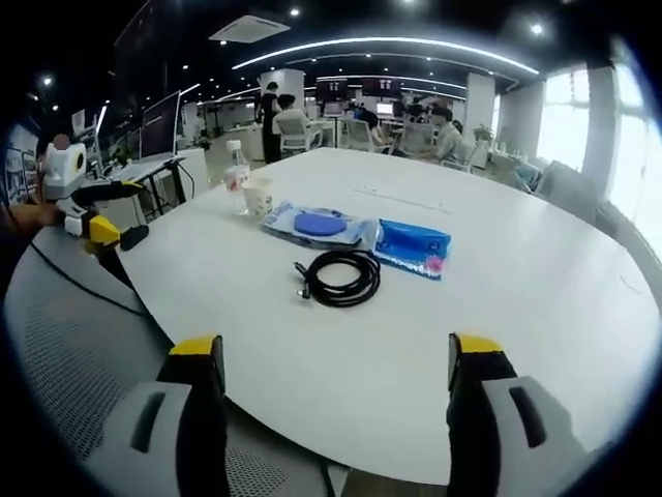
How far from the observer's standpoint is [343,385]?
0.608 feet

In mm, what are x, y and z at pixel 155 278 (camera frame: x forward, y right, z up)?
(297, -325, -61)

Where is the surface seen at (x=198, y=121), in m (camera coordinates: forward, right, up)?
(4.437, -3.728, 3.371)

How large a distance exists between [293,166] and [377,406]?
0.863m

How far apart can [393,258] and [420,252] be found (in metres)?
0.049

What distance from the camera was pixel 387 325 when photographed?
24.7 cm

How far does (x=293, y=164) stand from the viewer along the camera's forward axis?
875mm

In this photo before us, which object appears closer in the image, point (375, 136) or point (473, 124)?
point (375, 136)

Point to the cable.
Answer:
[336, 279]

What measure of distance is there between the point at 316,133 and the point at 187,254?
3082 mm

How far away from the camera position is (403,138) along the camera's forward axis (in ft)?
9.264

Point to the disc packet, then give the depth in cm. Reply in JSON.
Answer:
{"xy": [316, 225], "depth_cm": 42.4}

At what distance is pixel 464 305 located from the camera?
26.4cm

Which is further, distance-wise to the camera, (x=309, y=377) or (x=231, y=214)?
(x=231, y=214)

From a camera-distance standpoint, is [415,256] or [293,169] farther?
[293,169]

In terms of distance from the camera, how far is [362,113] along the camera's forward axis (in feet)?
7.015

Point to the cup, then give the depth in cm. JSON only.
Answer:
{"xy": [258, 196], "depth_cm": 42.5}

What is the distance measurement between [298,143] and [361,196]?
265.6 centimetres

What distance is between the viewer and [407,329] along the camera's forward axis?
0.788 ft

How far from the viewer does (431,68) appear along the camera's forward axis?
12.177ft

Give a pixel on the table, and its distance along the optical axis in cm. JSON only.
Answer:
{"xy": [498, 311], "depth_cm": 24.8}

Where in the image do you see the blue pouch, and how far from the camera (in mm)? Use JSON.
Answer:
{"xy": [412, 245], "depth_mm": 351}
